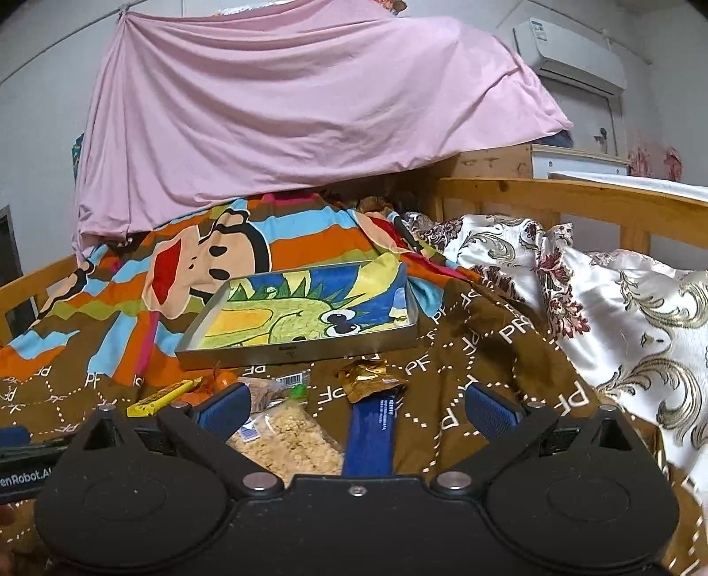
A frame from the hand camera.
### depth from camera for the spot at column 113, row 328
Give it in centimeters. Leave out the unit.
47.2

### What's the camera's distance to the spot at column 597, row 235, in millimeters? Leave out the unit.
385

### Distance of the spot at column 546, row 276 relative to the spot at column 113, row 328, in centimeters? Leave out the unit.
67.2

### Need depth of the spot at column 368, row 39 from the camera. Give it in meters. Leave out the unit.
0.694

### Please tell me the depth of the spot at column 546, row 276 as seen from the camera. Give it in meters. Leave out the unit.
0.336

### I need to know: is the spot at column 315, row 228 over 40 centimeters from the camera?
Yes.

